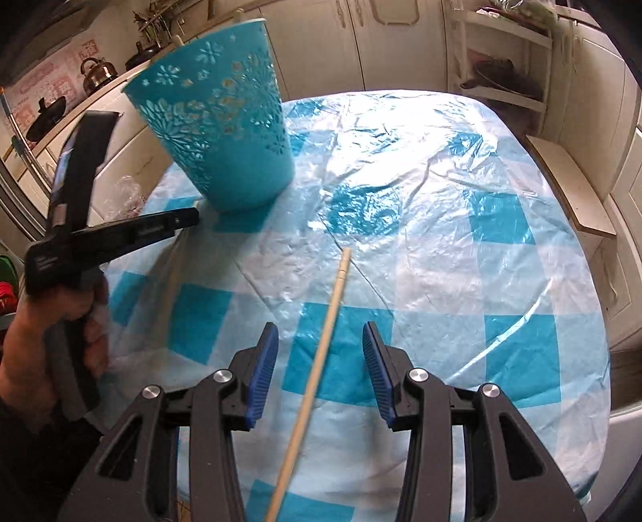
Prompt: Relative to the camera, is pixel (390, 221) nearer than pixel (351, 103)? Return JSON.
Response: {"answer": true}

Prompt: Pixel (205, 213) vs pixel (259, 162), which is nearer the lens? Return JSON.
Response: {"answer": "pixel (259, 162)"}

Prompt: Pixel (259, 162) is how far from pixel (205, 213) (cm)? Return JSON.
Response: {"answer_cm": 8.4}

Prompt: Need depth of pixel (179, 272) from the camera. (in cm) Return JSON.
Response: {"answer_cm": 19.1}

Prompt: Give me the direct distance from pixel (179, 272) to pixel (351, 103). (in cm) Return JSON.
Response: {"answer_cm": 32.2}

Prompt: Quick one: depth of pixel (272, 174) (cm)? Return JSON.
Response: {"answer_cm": 20.4}

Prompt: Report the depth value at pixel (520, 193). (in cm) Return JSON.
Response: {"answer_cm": 15.9}

